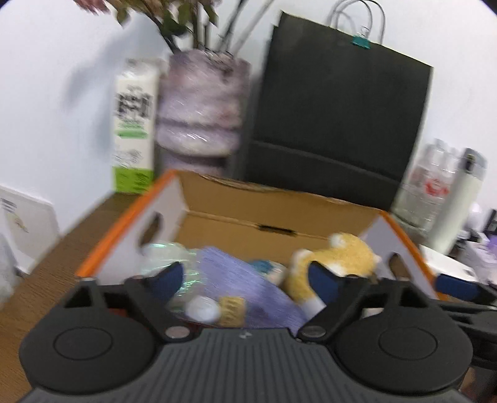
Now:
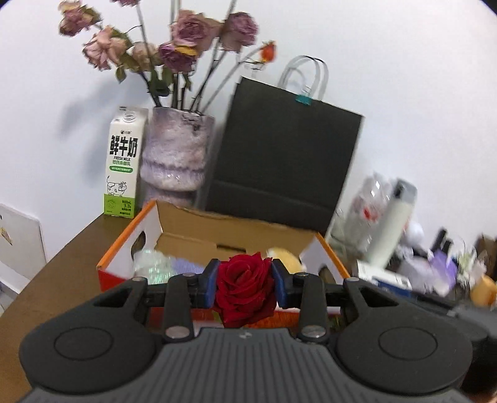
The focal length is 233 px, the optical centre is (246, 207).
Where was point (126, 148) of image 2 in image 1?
[138, 108]
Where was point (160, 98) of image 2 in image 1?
[176, 39]
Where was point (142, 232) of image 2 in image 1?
[157, 213]
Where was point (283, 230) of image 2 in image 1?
[343, 205]
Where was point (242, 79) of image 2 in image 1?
[282, 16]
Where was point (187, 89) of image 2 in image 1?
[211, 25]
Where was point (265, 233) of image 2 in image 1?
[320, 209]
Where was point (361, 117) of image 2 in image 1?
[430, 68]
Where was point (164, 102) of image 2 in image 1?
[182, 46]
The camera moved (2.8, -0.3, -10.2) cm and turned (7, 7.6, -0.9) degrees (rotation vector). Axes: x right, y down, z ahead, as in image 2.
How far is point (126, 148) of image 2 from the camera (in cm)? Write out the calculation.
In image 1: (138, 108)
Lens distortion: too large to triangulate
Depth by eye ~ 40.2 cm
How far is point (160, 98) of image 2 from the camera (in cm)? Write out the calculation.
In image 1: (176, 39)
Lens distortion: too large to triangulate
Depth by eye ~ 38.1 cm
